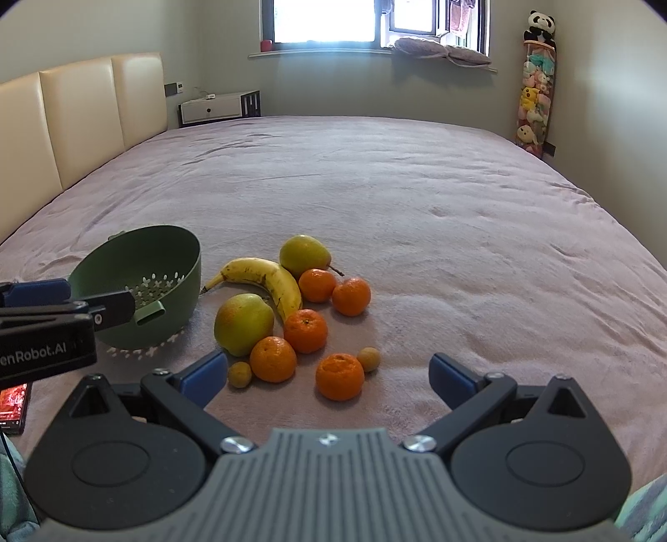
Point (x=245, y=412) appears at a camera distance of 27.3 cm.
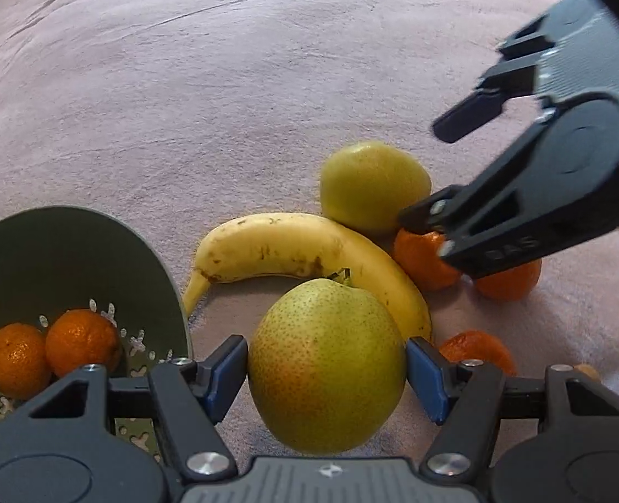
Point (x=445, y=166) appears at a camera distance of 29.9 cm.
